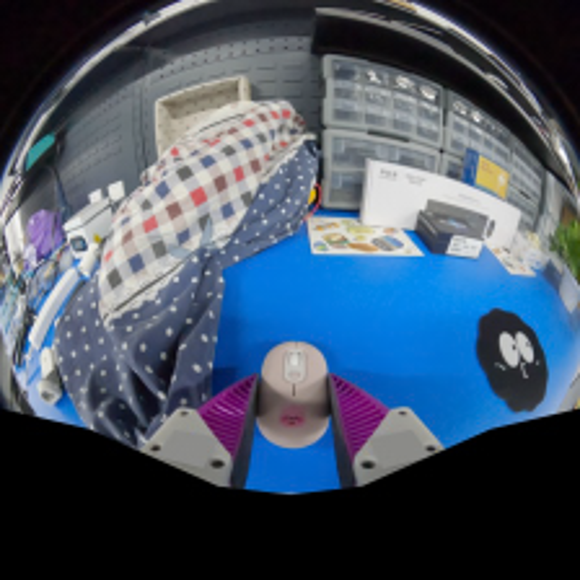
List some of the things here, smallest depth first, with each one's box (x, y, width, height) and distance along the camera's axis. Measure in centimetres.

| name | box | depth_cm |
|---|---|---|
| purple object | [329, 375, 59, 86] | 10.0 |
| purple object | [199, 375, 57, 83] | 10.3 |
| checkered polka dot cloth | [54, 135, 264, 313] | 17.2 |
| checkered polka dot cloth | [98, 101, 208, 217] | 25.3 |
| small black box | [417, 202, 72, 57] | 35.3 |
| white box | [360, 161, 160, 88] | 40.0 |
| sticker sheet | [308, 218, 117, 38] | 41.8 |

